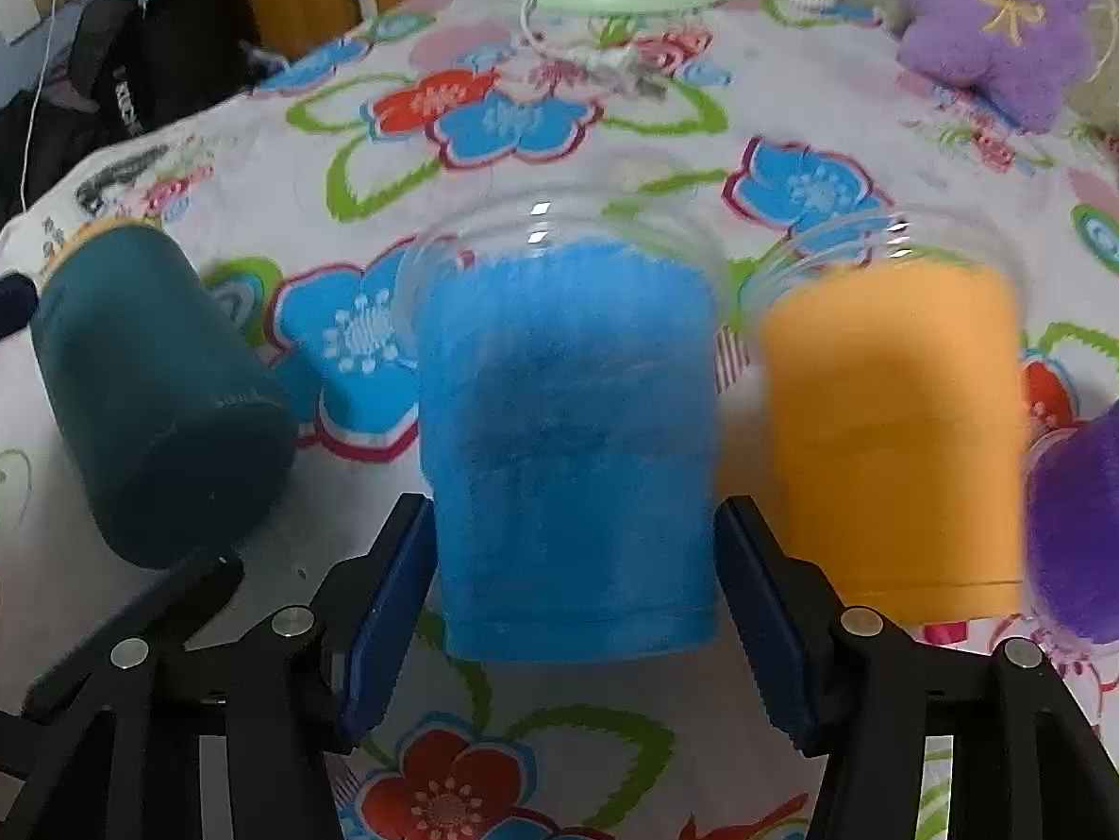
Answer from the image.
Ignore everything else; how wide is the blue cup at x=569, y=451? 2.1in
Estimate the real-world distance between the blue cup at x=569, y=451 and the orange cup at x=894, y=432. 2.4in
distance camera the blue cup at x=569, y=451 3.6in
